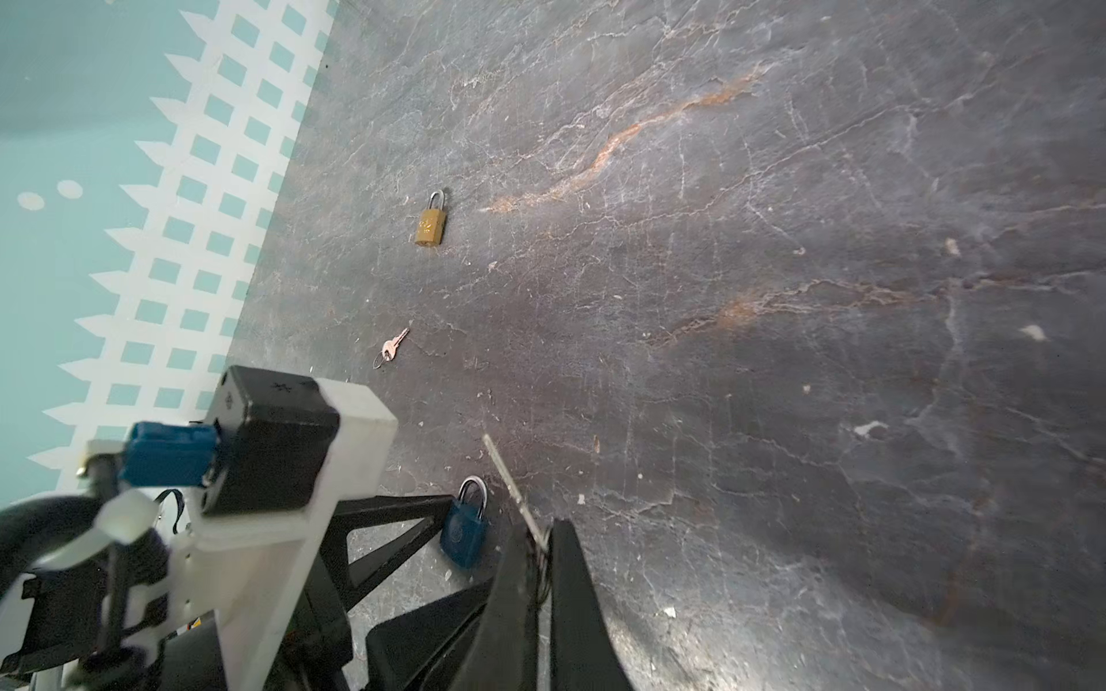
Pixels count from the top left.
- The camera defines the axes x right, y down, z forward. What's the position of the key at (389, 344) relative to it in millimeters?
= (-123, 10, 310)
